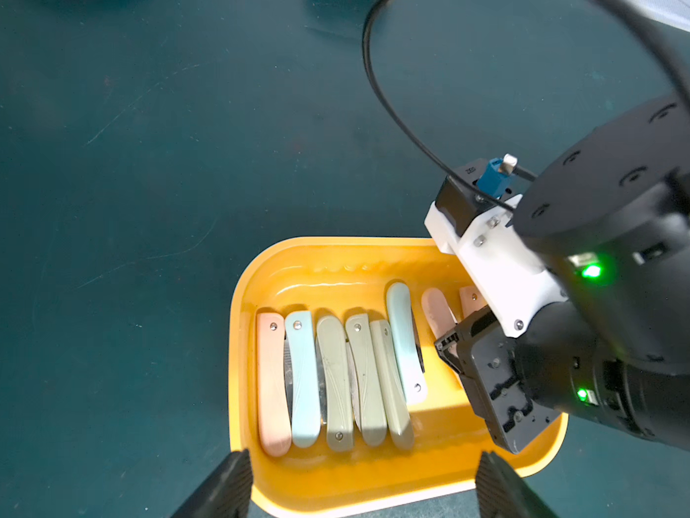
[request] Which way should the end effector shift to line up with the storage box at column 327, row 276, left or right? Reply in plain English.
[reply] Easy: left.
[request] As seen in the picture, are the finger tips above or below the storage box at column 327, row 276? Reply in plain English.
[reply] The finger tips appear below the storage box at column 327, row 276 in the picture.
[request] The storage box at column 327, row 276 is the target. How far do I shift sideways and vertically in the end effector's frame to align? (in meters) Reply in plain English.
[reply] Shift 0.033 meters left and 0.027 meters down.
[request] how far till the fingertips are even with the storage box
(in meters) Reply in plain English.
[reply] 0.186 meters more.
